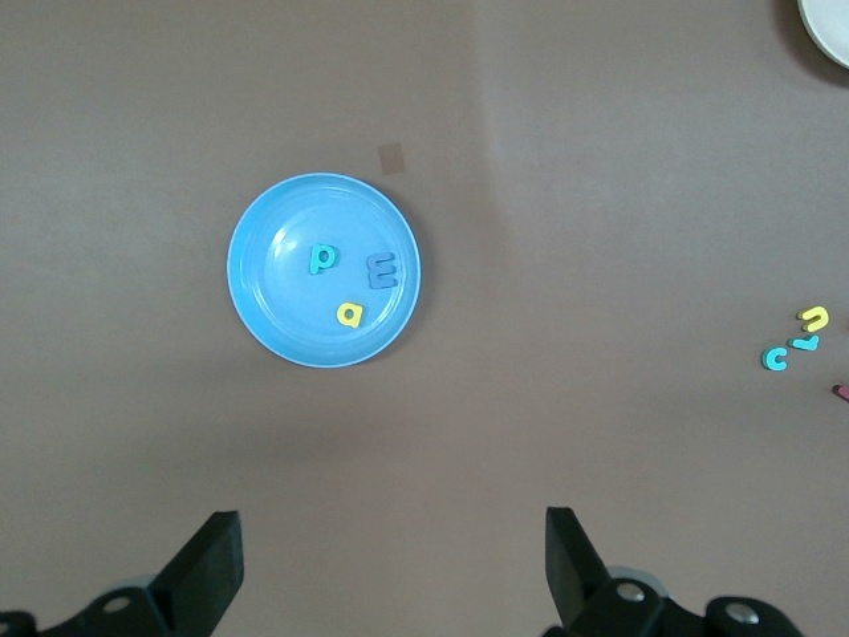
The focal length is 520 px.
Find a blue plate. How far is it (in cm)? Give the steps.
Pixel: (323, 259)
Edge pixels: (324, 174), (324, 366)
Size in pixels = 366 − 174 = 192 px
Real size ≈ 19.7 cm
Depth = focal length × real size / size in pixels = 520 × 19.7 / 192 = 53.4 cm
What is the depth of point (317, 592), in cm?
60.2
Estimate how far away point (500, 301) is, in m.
0.548
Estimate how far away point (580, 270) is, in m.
0.541
